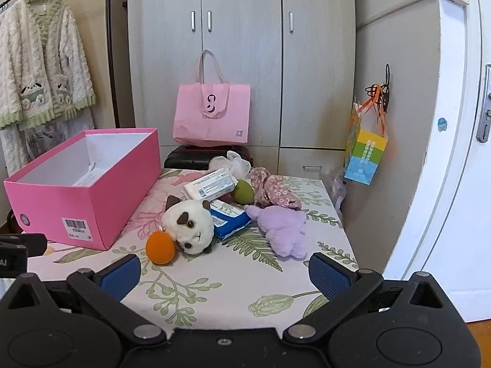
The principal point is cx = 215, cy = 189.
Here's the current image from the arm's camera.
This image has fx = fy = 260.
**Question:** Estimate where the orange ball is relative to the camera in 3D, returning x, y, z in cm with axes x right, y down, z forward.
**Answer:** (-8.3, 6.4, 33.2)

